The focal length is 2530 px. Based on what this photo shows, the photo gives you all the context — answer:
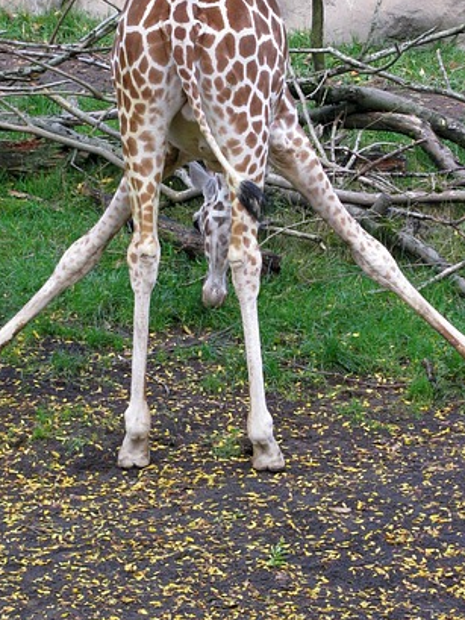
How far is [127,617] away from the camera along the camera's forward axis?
7506mm

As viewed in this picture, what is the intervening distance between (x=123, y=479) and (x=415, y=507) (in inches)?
45.2

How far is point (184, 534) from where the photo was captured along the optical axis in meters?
8.48

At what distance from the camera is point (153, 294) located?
1278cm

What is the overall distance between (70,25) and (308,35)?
1952mm

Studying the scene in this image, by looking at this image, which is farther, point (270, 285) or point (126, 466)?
point (270, 285)

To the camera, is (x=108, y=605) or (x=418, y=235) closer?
(x=108, y=605)

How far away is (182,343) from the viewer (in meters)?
12.0

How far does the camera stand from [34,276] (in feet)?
42.6

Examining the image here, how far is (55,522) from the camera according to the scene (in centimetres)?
872

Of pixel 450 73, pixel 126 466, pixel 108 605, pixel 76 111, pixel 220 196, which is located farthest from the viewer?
pixel 450 73

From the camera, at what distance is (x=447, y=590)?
25.8 ft

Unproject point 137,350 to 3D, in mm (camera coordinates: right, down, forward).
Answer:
(-360, 154, 9526)

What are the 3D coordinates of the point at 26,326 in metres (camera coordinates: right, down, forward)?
(-0.98, 0.08, 11.97)

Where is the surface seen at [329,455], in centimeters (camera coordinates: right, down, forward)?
(38, 56, 980)

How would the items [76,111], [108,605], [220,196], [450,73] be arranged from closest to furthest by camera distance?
[108,605] < [220,196] < [76,111] < [450,73]

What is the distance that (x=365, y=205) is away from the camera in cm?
1375

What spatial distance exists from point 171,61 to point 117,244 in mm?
4718

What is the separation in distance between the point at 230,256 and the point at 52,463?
106 cm

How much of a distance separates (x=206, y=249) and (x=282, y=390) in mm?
837

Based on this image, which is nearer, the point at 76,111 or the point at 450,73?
the point at 76,111

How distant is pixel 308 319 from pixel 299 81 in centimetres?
234

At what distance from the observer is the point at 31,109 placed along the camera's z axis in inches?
664
